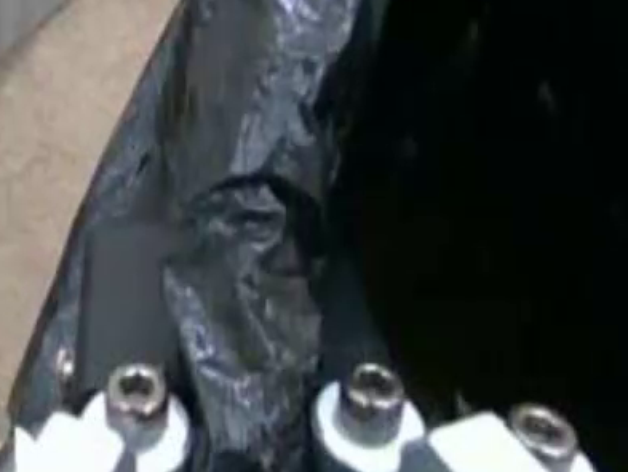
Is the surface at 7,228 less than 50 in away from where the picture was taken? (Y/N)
Y
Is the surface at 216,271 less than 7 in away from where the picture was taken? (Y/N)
Y
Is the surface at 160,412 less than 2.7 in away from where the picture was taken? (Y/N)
N
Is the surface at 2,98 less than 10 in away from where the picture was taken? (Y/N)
N
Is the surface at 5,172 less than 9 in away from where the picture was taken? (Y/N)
N
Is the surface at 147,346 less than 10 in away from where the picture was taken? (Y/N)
Y
